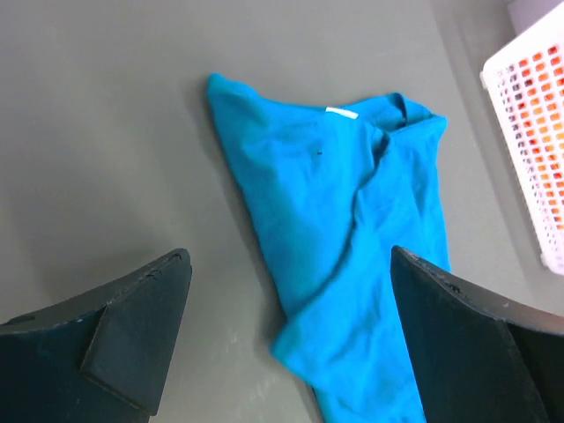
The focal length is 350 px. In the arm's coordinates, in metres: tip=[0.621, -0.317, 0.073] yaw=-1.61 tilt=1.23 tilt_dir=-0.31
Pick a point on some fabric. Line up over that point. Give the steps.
Fabric: pixel (339, 189)
Spot straight below the gripper: (243, 265)
Error right in the image ≈ 0.046 m
Error up in the image ≈ 0.045 m
Image right, in the arm's axes = (cos(yaw), sin(yaw)) = (cos(-1.61), sin(-1.61)) = (-0.039, -0.999)
Image up, in the arm's axes = (-sin(yaw), cos(yaw)) = (0.999, -0.039)
Move = error right · image right + error up · image up = 0.046 · (-0.039, -0.999) + 0.045 · (0.999, -0.039) = (0.043, -0.048) m
Target = tip + move = (0.621, -0.317) + (0.043, -0.048) = (0.664, -0.365) m
Distance to move = √(0.043² + (-0.048)²) = 0.064 m
Lined up before moving (within 0.02 m)? 0.064 ≥ 0.02, so no
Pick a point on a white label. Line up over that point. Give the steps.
White label: pixel (347, 114)
Spot straight below the gripper: (243, 265)
Error right in the image ≈ 0.053 m
Error up in the image ≈ 0.095 m
Image right, in the arm's axes = (cos(yaw), sin(yaw)) = (cos(-1.61), sin(-1.61)) = (-0.039, -0.999)
Image up, in the arm's axes = (-sin(yaw), cos(yaw)) = (0.999, -0.039)
Move = error right · image right + error up · image up = 0.053 · (-0.039, -0.999) + 0.095 · (0.999, -0.039) = (0.093, -0.057) m
Target = tip + move = (0.621, -0.317) + (0.093, -0.057) = (0.714, -0.374) m
Distance to move = √(0.093² + (-0.057)²) = 0.109 m
Lined up before moving (within 0.02 m)? 0.109 ≥ 0.02, so no
